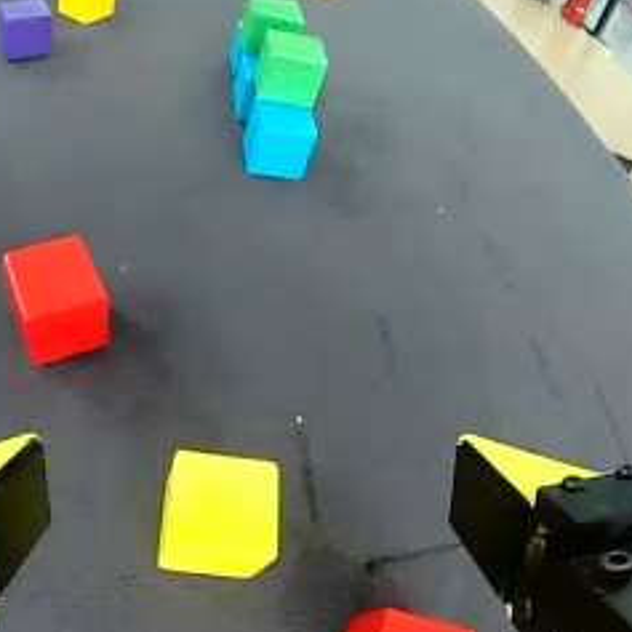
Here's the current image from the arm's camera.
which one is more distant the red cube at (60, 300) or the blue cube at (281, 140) The blue cube, it's more distant.
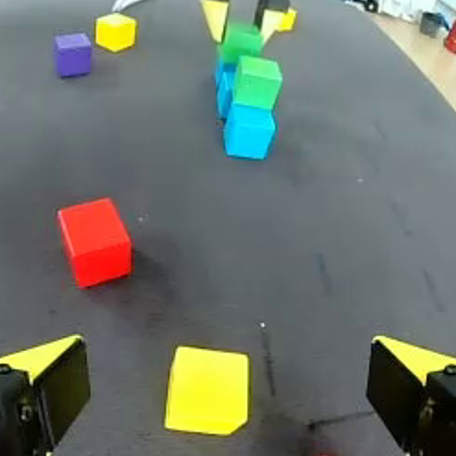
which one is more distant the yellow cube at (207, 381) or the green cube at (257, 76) The green cube, it's more distant.
